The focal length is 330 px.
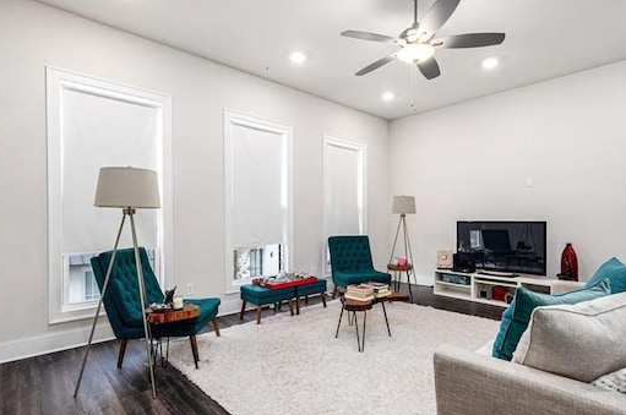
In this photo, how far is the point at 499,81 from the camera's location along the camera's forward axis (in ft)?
15.4

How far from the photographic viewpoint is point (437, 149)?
5861mm

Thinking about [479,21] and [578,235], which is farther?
[578,235]

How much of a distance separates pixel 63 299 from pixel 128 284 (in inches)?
27.0

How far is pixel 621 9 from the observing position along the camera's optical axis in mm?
3036

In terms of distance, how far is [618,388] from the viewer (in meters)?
1.05

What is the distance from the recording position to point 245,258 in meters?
4.55

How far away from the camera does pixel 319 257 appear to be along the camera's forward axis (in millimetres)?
5210

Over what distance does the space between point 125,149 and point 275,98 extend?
211 centimetres

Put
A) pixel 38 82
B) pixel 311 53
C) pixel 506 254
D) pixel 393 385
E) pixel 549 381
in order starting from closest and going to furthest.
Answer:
pixel 549 381 < pixel 393 385 < pixel 38 82 < pixel 311 53 < pixel 506 254

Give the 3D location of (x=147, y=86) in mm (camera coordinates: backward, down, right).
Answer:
(-3655, -1292, -1771)

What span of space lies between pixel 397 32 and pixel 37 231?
3.92m

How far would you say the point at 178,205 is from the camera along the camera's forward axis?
3773 millimetres

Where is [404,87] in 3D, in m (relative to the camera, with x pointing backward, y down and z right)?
(-4.96, -1.76, 1.36)

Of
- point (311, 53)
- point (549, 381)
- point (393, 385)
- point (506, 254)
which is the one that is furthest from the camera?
point (506, 254)

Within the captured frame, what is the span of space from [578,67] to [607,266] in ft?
9.97

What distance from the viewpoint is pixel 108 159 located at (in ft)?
11.1

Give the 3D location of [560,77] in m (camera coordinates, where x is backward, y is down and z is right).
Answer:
(-4.52, -1.75, 3.35)

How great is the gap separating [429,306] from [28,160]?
4649 millimetres

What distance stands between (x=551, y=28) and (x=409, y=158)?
10.2 ft

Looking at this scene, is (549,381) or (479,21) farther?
(479,21)

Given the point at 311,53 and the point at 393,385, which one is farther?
the point at 311,53

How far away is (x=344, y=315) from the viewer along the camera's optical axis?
4.00 meters
